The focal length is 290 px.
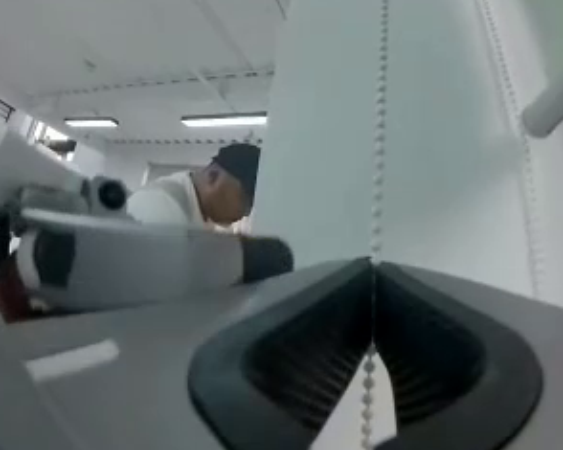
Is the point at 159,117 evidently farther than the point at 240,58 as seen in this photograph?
Yes

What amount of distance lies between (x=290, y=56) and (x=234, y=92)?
2983mm

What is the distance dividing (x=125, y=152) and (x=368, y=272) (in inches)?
206.47

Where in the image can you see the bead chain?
(382, 136)

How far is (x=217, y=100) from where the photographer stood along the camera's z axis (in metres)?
3.052

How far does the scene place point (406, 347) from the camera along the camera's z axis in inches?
3.77

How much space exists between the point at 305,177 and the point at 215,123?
11.117 ft

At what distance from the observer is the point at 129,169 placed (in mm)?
4482

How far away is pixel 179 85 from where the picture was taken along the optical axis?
289.1 cm

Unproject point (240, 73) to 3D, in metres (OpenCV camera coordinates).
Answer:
(-0.487, -1.471, 2.717)

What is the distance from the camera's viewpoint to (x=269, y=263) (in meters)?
0.103

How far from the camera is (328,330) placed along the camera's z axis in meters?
0.096

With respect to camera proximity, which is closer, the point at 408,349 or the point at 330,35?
the point at 408,349

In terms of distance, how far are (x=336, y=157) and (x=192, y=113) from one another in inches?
144.12

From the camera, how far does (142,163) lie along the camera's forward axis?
4.429m

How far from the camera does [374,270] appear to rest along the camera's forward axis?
0.110 m

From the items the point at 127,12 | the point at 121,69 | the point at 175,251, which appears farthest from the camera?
the point at 121,69

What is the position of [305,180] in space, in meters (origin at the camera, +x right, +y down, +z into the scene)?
(0.014, -0.026, 0.179)
